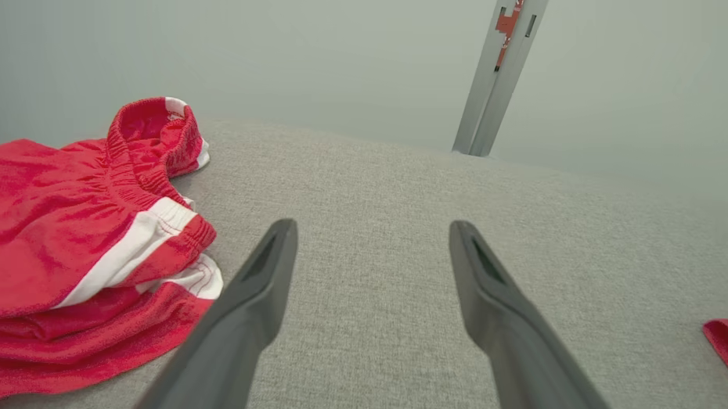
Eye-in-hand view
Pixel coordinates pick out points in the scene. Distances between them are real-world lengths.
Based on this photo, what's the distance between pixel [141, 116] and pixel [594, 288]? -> 368 mm.
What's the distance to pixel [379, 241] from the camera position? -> 273 mm.
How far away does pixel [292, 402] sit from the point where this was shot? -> 174 mm.
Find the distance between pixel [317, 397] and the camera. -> 178 mm.
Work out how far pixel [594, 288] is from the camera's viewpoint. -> 263 mm.
